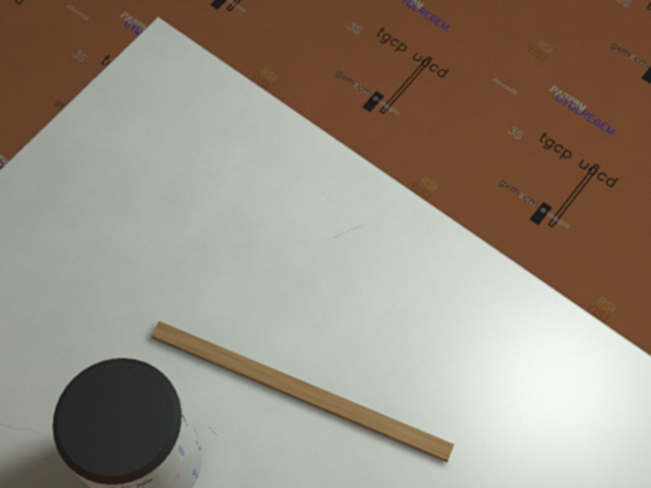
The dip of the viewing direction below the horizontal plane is 66°.
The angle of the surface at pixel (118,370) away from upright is 90°.
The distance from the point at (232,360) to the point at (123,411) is 13.1 cm.
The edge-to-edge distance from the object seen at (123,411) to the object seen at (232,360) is 4.0 cm.
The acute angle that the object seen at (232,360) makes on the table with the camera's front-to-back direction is 66°.
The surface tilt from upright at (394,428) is 90°.
